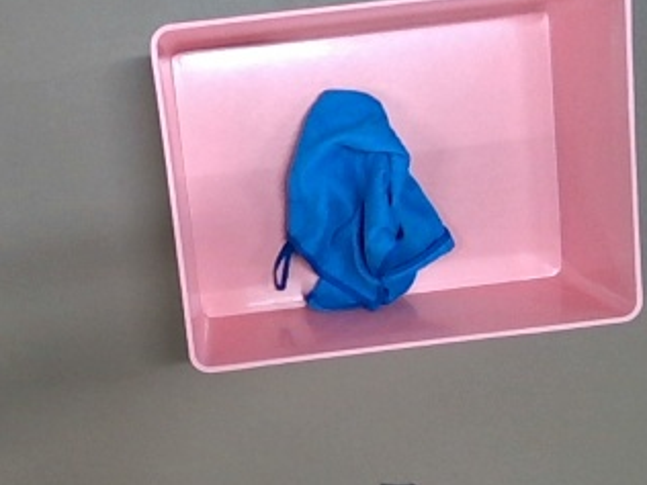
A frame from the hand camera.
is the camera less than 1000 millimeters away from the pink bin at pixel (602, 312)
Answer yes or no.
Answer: Yes.
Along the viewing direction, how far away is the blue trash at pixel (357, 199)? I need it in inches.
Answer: 24.2
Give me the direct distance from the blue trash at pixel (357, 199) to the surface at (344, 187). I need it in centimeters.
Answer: 1.4
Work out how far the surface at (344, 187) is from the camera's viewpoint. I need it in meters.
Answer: 0.609
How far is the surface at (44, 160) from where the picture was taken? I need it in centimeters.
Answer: 60.2
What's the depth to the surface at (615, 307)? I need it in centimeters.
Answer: 61.3
